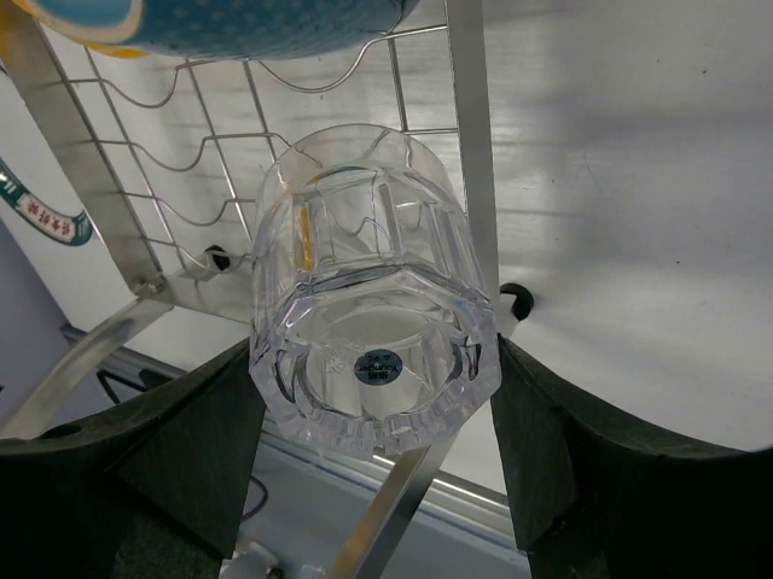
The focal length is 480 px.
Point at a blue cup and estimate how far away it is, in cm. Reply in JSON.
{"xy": [199, 29], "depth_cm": 10.7}
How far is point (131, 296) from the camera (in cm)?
54.6
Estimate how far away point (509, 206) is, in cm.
25.2
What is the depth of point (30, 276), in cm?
68.3
